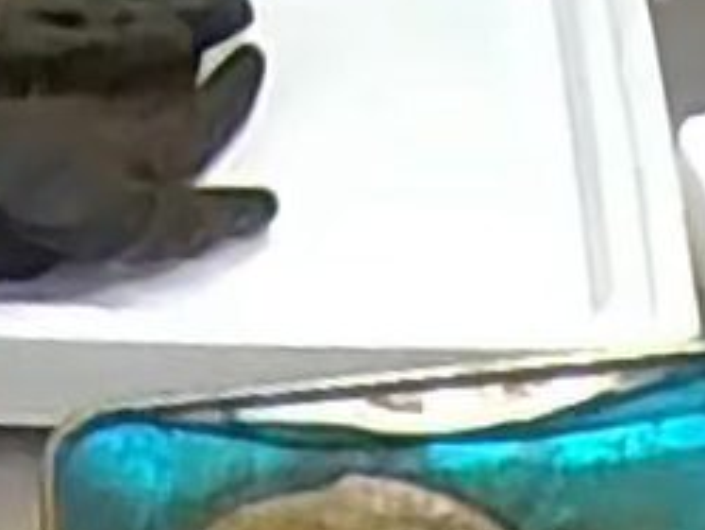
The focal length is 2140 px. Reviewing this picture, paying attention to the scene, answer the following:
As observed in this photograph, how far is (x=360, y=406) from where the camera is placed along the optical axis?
1.958 ft

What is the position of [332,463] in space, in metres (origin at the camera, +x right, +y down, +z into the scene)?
(-0.005, 0.054, 0.583)

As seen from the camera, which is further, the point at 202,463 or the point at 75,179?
the point at 75,179

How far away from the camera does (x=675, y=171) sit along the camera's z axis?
0.793 meters

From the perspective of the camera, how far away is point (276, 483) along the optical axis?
0.580 meters

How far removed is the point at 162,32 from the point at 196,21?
1.3 centimetres

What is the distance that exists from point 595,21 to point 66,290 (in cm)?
23.6

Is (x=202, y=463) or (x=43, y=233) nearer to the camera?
(x=202, y=463)

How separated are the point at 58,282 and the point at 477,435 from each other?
0.184m

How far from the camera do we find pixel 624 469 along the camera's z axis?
0.583m

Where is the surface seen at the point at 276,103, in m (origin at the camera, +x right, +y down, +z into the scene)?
(-0.028, -0.059, 0.792)

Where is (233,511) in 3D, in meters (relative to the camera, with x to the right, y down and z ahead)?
(-0.032, 0.066, 0.572)

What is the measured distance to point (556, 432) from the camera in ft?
1.930

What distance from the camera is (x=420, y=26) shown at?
2.617 feet

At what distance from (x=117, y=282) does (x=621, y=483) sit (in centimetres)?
20.8

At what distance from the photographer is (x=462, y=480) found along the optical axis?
0.579m

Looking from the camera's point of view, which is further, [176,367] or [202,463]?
[176,367]

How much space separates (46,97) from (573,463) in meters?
0.260

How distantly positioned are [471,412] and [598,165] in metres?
0.204

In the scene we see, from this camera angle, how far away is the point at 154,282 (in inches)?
28.52

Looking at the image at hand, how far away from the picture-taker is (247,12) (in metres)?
0.777
